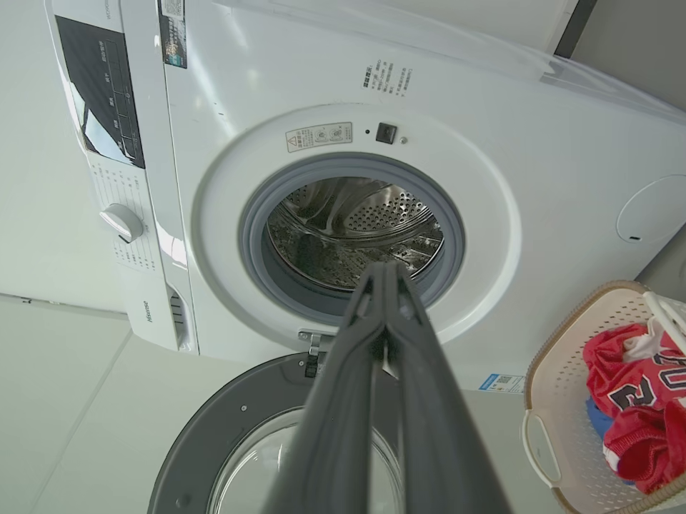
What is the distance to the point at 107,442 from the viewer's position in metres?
1.22

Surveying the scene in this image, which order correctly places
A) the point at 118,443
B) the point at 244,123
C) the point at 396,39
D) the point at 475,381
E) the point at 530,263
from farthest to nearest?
1. the point at 118,443
2. the point at 475,381
3. the point at 530,263
4. the point at 244,123
5. the point at 396,39

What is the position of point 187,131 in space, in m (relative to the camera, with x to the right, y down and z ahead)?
(-0.180, -0.146, 0.426)

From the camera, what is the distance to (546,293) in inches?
21.65

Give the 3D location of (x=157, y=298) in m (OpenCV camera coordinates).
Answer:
(-0.317, 0.070, 0.637)

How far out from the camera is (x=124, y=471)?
1.15 meters

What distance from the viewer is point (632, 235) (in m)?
0.47

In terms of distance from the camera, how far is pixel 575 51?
819mm

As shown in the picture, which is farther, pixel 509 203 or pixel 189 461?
pixel 189 461

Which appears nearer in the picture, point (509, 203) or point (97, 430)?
point (509, 203)

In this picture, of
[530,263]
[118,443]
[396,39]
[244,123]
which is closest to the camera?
[396,39]

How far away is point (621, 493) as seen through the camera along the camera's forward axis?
452 mm

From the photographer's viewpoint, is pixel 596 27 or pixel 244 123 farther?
pixel 596 27

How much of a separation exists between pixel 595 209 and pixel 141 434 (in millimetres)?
1461

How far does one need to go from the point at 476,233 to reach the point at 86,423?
56.68 inches

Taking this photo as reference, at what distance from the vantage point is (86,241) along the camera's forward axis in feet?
4.72

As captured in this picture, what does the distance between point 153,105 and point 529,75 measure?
419 millimetres

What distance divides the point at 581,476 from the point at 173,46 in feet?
2.50

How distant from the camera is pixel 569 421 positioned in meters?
0.55

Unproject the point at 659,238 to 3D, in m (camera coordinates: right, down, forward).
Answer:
(0.468, -0.028, 0.467)

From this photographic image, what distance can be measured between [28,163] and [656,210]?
167.3 cm

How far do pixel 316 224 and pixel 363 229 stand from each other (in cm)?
12.8

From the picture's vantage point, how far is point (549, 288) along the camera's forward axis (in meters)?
0.54
